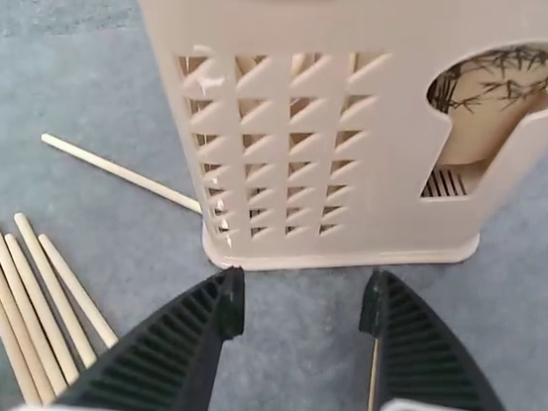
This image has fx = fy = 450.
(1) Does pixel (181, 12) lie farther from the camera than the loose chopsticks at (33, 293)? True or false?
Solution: false
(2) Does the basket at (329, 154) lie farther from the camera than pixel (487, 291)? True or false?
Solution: false
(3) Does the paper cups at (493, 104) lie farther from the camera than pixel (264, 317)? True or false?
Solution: false
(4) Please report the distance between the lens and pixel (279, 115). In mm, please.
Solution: about 144mm
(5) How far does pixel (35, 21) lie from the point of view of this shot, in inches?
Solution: about 13.7in
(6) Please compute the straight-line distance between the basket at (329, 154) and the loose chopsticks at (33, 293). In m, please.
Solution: about 0.166m
